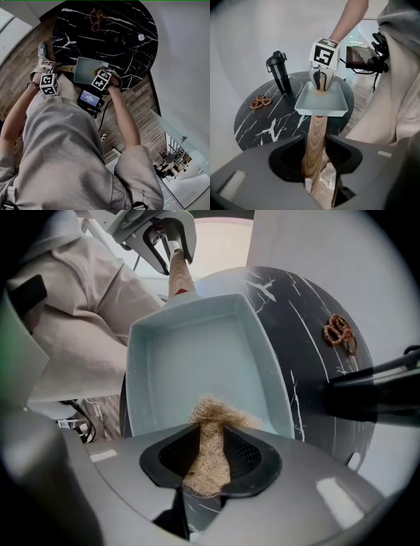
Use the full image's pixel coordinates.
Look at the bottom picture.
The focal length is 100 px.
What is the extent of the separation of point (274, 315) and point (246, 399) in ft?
0.50

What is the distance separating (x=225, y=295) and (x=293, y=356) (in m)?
0.13

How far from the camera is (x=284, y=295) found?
0.15 meters

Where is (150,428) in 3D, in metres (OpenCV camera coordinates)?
(-0.080, 0.069, 0.110)

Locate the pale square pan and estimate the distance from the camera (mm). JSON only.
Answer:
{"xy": [203, 348], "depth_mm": 132}

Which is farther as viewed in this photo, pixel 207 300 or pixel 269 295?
pixel 269 295

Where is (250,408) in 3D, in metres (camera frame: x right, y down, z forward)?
(0.049, 0.040, 0.115)

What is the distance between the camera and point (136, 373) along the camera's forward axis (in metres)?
0.11

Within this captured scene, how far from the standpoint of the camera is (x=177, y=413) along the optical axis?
11.9 centimetres

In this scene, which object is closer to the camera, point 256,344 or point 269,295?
point 256,344

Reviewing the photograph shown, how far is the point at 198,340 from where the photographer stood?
0.13 metres

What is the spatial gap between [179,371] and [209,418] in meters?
0.07

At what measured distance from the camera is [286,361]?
0.12m

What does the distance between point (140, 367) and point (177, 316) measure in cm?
8.8

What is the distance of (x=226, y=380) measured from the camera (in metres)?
0.12

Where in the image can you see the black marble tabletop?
[308, 296]

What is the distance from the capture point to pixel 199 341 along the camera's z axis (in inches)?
5.26

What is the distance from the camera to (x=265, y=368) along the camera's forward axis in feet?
0.38
